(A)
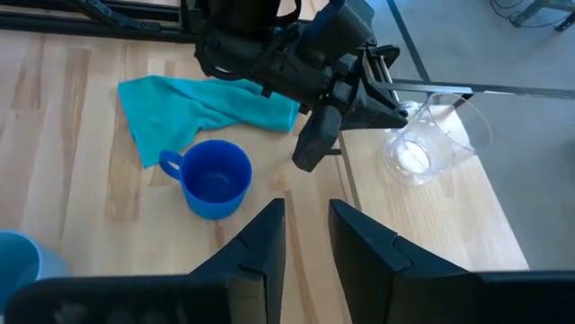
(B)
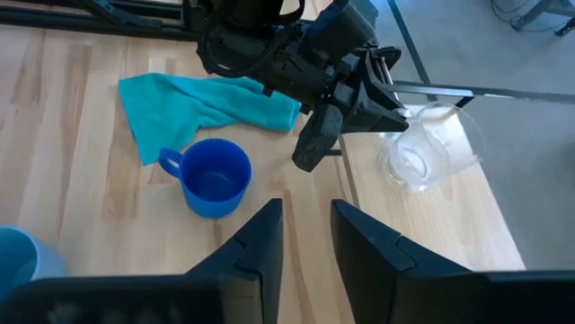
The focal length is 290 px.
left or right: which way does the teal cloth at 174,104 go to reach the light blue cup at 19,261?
Left.
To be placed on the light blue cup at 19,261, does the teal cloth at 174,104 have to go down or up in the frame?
Down.
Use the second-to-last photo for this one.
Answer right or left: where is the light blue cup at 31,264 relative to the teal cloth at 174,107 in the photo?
Left.
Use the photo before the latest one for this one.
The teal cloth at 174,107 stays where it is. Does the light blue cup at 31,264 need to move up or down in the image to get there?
Up.
